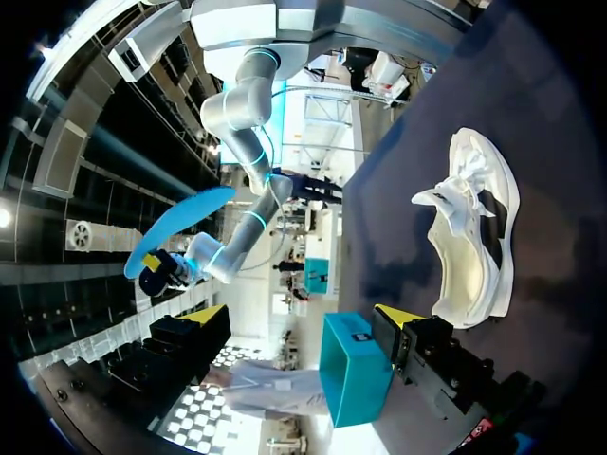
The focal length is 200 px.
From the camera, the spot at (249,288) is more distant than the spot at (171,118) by 2.7m.
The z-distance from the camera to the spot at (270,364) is 1.2m.
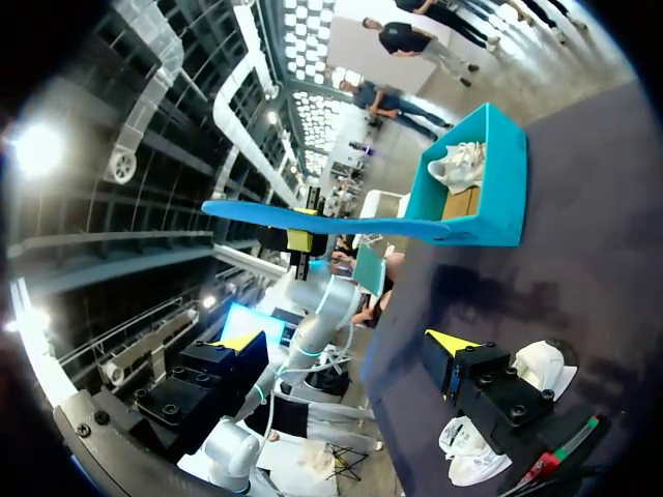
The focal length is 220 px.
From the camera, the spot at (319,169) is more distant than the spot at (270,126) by 1.5m.
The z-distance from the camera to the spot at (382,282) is 1.5m.
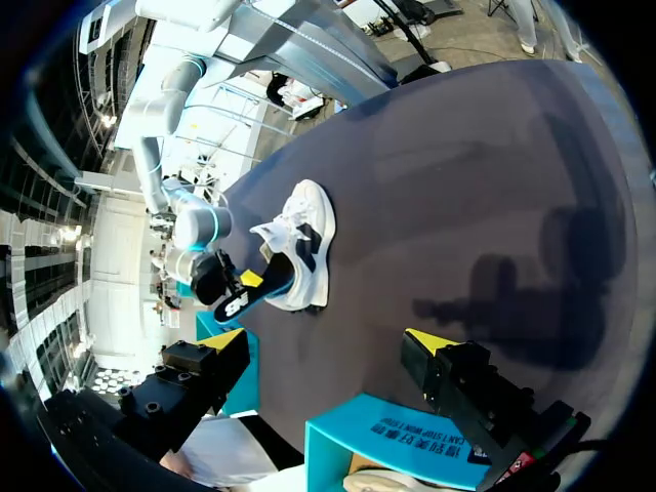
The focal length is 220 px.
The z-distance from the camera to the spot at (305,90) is 1.9m.
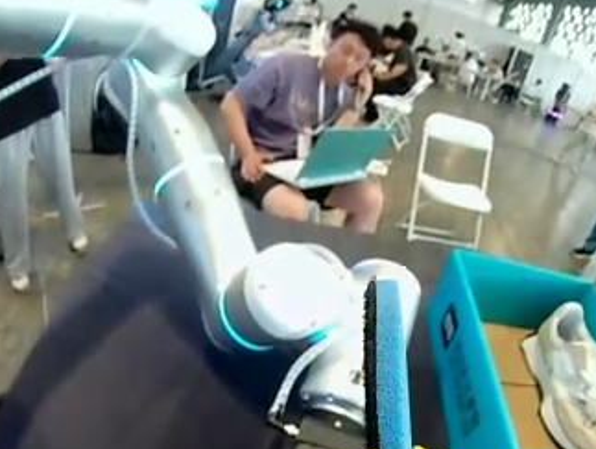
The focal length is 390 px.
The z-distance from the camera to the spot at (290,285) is 0.4m.
